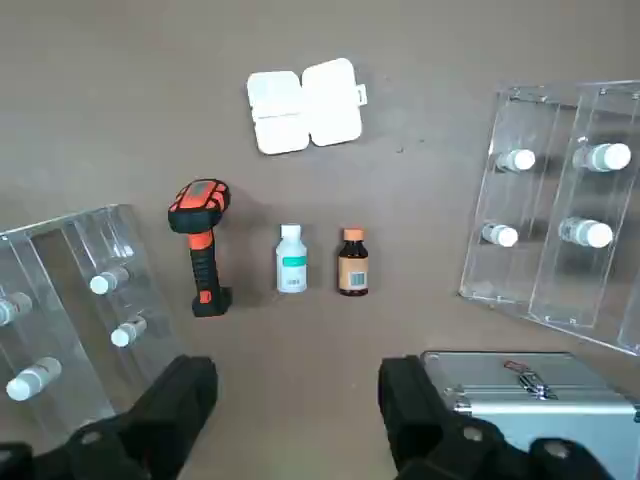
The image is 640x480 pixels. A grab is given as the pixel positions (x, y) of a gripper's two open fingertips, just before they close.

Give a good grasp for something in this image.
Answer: [[513, 177], [514, 143]]

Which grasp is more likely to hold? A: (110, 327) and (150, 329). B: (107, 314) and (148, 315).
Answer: A

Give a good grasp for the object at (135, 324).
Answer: [[119, 317], [142, 342]]

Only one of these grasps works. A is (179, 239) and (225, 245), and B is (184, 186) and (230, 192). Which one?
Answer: A

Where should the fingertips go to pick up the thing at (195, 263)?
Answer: [[187, 249], [223, 247]]

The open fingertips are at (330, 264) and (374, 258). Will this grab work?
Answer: Yes

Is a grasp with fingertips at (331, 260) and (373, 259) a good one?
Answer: Yes

